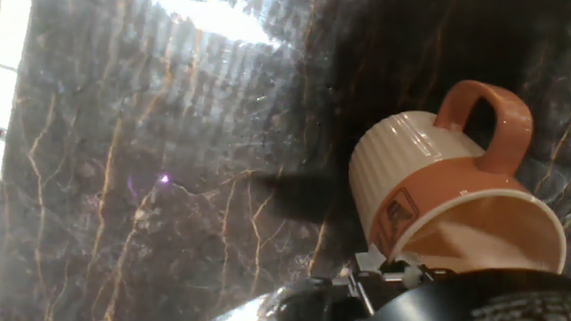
The actual distance between point x=174, y=147 and point x=292, y=105 is close to 8.0 centimeters.
The actual distance between point x=179, y=160 and point x=298, y=102 is close to 8.5 centimeters.
The actual distance between point x=558, y=15 and point x=101, y=228 is close to 32.4 centimeters.
Point x=536, y=72 appears at a camera distance of 28.9 centimeters.
